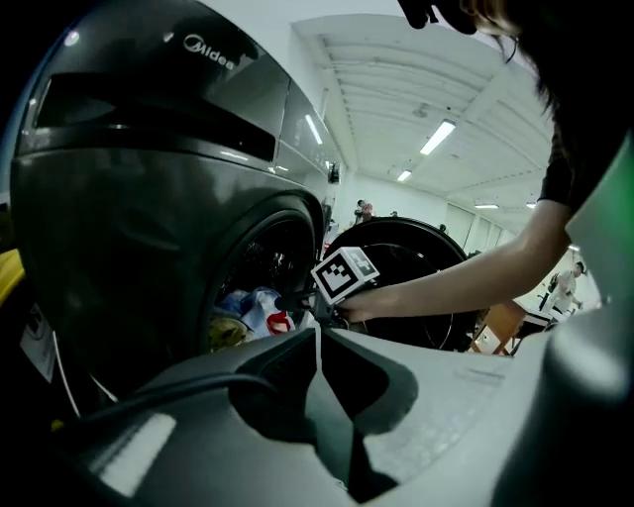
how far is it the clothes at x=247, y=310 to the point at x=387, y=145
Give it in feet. 14.1 feet
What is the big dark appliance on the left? A front-loading washing machine
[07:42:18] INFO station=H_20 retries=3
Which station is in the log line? The station in the log line is H_20.
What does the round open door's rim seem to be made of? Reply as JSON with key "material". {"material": "plastic"}
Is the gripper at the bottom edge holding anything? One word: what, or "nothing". Nothing
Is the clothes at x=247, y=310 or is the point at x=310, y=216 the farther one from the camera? The clothes at x=247, y=310
